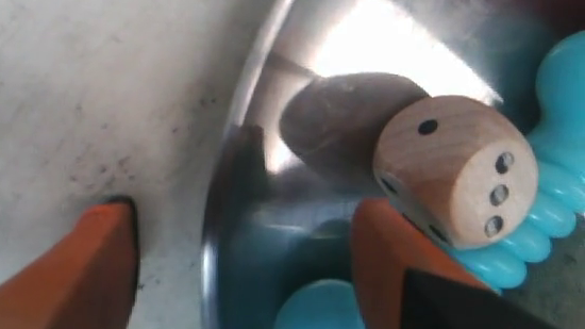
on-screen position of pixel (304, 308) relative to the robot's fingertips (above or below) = below
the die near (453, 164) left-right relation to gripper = right
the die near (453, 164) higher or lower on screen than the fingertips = higher
